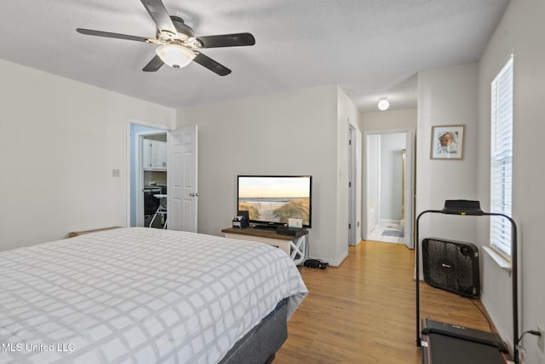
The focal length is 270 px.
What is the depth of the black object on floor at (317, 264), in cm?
367.4
